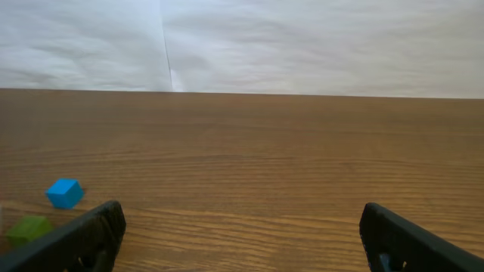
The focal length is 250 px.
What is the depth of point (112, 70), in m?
0.634
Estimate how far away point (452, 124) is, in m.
0.502
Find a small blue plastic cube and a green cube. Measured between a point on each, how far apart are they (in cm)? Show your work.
Small blue plastic cube: pixel (64, 193), depth ≈ 31.0 cm
Green cube: pixel (34, 226), depth ≈ 26.4 cm
Offset across the image ≈ 2.5 cm
Depth offset = 31.0 − 26.4 = 4.6 cm
Total distance = √(offset across the image² + depth offset²) = √(2.5² + 4.6²) = 5.2 cm
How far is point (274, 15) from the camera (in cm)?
53.1
